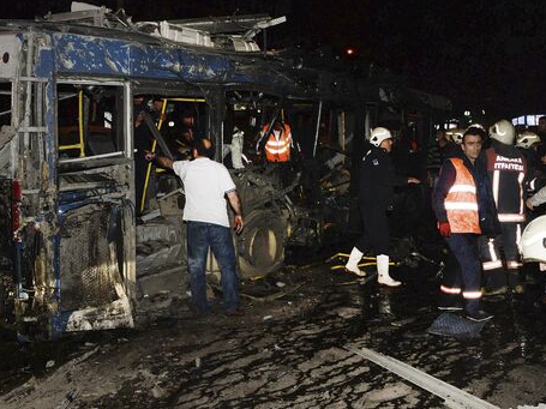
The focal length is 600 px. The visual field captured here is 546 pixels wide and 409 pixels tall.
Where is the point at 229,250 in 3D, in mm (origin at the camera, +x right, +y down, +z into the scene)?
(-446, 469, 6228)

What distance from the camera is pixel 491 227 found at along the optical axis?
587 cm

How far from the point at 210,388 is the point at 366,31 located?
26183mm

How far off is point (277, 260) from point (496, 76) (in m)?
29.0

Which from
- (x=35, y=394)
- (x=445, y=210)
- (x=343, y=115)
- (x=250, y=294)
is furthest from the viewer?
(x=343, y=115)

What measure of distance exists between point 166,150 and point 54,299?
2.07 m

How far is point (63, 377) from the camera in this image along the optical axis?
184 inches

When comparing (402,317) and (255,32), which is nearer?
(402,317)

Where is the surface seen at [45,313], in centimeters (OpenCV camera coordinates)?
(-193, 92, 510)

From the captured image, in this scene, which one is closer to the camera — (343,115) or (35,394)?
(35,394)

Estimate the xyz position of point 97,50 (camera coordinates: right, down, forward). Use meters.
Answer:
(-1.55, -1.36, 5.30)

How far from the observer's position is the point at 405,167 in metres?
10.7

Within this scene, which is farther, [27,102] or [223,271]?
[223,271]

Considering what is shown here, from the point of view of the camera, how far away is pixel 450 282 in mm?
6071

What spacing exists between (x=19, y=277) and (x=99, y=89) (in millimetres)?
2051

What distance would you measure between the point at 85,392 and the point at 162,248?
222 cm

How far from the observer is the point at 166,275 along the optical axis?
6393 millimetres

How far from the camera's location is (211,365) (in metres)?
4.90

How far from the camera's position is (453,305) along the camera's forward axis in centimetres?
612

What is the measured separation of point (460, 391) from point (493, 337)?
139cm

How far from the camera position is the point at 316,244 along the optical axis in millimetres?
8819

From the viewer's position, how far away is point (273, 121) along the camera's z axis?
25.7 ft

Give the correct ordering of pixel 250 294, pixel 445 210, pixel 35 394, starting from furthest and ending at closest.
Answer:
pixel 250 294
pixel 445 210
pixel 35 394
